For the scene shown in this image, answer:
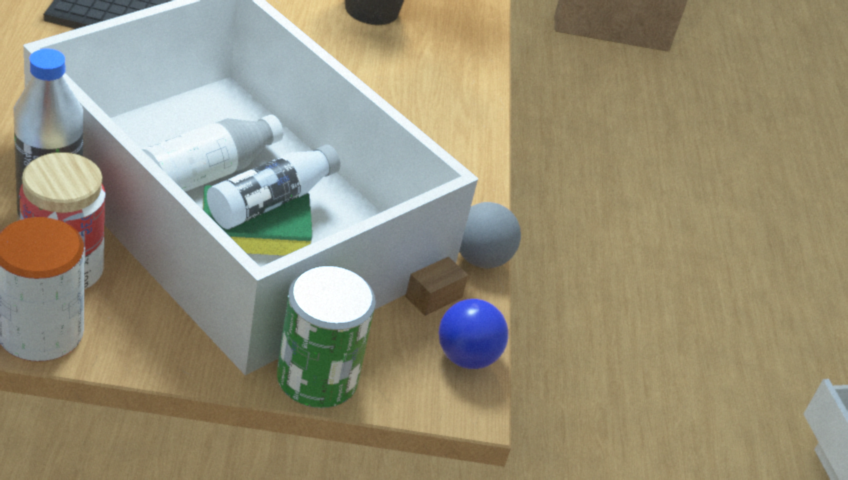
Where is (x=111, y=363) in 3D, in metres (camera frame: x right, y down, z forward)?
(-0.276, 0.109, 1.168)

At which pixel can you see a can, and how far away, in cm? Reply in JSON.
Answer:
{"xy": [41, 288], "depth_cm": 109.2}

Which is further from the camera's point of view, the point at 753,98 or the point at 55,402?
the point at 753,98

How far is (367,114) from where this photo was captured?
1.333m

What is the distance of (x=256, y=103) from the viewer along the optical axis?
4.839 feet

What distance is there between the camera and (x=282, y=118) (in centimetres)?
145.3

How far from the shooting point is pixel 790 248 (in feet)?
9.693

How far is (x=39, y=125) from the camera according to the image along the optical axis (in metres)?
1.174

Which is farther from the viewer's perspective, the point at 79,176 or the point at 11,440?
the point at 11,440

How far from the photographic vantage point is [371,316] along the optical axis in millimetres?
1123

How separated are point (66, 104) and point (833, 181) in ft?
7.808

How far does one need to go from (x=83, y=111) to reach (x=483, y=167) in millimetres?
449

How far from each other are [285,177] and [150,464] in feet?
3.566

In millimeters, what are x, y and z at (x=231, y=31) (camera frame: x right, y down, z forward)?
(-212, -230, 1458)

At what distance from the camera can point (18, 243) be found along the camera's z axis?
1102mm

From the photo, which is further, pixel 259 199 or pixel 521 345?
pixel 521 345

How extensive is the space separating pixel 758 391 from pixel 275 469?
0.978 metres

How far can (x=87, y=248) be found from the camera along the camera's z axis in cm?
118.8
